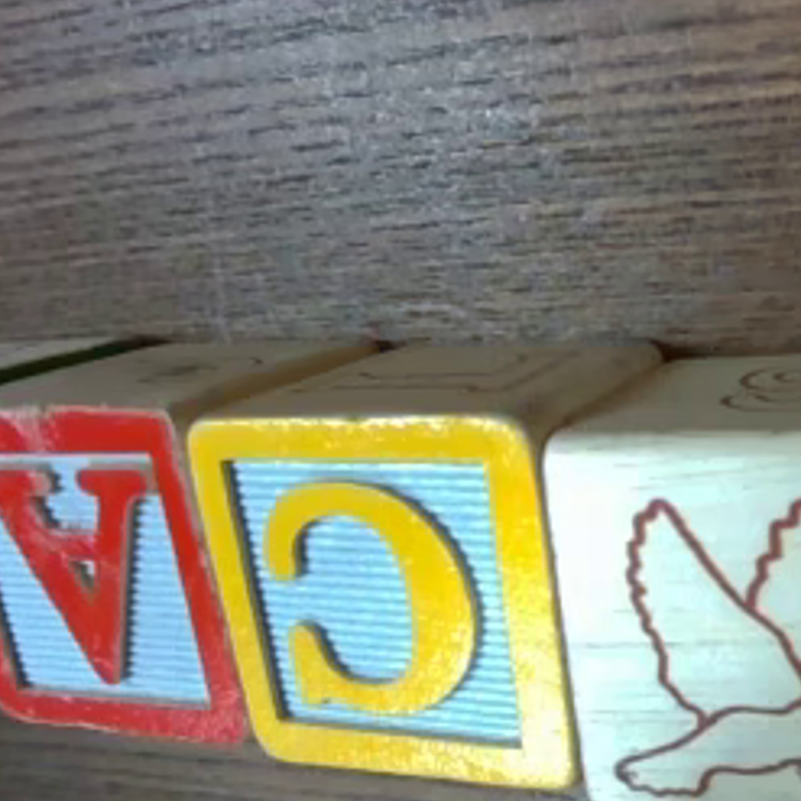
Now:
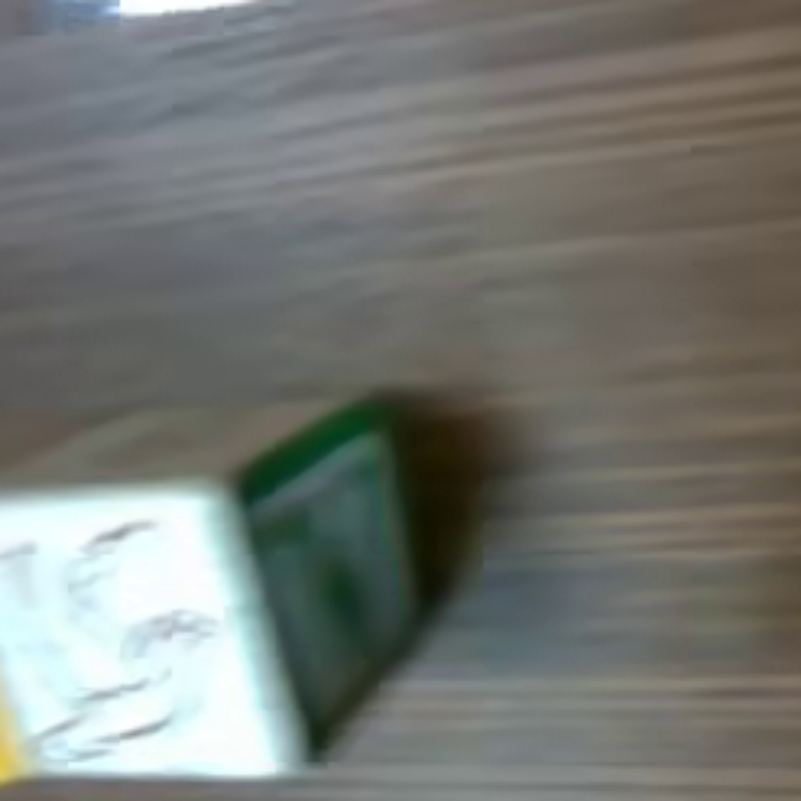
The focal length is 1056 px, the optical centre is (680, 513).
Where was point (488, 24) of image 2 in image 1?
out of view
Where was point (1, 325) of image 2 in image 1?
[521, 222]
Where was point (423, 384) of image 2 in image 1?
out of view
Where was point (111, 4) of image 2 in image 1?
out of view
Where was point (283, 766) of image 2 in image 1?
out of view
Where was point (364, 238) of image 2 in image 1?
out of view
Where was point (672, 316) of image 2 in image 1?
out of view
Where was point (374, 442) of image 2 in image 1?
out of view
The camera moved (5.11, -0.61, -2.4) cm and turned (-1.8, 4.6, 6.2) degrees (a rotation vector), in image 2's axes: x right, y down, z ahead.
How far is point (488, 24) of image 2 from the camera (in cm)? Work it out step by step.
Same point in image 1: out of view, so can't triangulate
Depth ≈ 9.4 cm
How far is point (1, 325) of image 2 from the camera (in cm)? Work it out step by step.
Same point in image 1: (521, 222)
Lens distortion: too large to triangulate
Depth ≈ 11.6 cm
